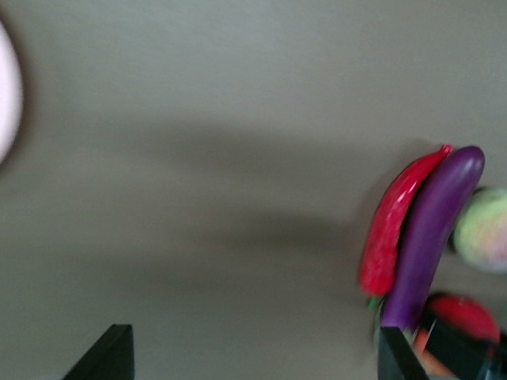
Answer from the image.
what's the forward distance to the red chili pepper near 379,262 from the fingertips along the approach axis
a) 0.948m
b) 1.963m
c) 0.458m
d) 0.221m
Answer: d)
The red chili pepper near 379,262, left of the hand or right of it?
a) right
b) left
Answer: a)
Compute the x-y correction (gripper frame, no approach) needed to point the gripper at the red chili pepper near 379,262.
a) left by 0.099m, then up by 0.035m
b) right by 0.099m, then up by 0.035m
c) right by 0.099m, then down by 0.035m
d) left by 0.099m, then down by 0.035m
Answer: c)
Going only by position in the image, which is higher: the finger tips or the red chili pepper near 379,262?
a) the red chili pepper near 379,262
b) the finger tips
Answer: a)
